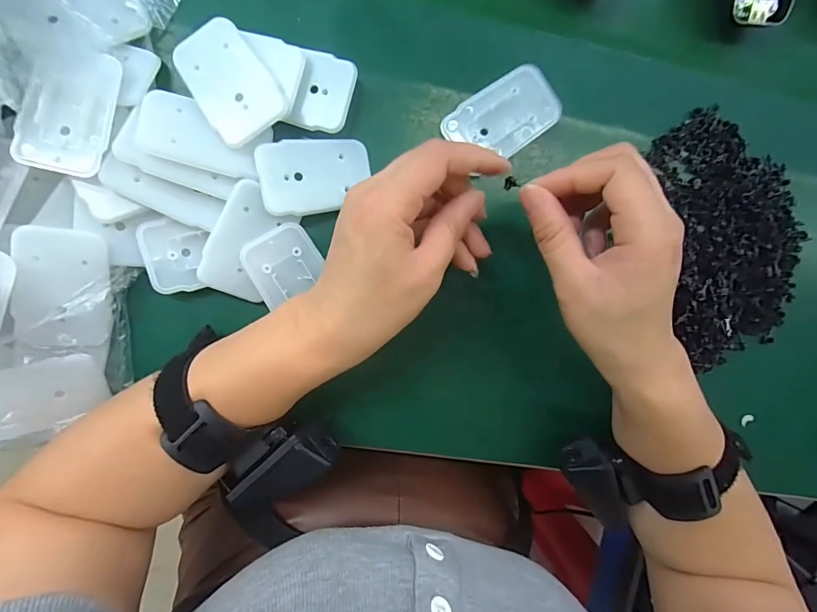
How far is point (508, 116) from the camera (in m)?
0.263
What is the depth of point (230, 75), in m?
0.232
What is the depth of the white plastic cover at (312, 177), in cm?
25.5
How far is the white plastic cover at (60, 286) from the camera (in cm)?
23.4
